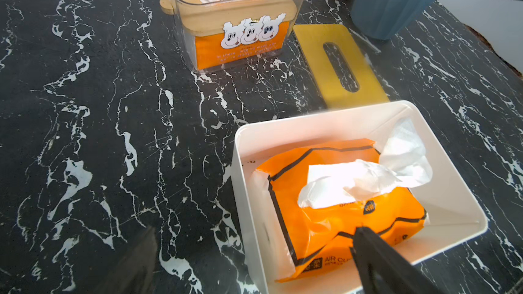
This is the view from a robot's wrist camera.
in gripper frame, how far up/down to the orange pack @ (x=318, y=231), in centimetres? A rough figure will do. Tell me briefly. Move the gripper 4 cm down.
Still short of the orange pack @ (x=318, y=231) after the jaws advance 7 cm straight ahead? No.
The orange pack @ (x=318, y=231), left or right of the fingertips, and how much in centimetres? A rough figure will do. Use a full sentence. The left/right gap between the gripper fingers and the orange pack @ (x=318, y=231) measures 4 cm to the right.
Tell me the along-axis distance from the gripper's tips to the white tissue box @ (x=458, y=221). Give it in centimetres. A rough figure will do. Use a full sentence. Measured along the approach axis, the fingertips are short of the white tissue box @ (x=458, y=221) by 7 cm.
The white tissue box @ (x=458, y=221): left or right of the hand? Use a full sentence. Horizontally, the white tissue box @ (x=458, y=221) is offset from the gripper to the right.
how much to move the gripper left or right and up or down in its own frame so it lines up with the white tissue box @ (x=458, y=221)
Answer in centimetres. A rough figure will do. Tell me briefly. It's 19 cm to the right and 8 cm down.
